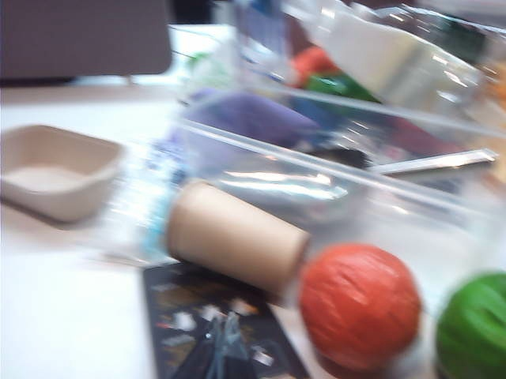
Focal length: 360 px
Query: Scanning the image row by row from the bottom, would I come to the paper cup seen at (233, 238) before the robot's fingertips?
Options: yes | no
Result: no
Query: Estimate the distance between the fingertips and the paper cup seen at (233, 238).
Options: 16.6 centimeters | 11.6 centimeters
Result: 16.6 centimeters
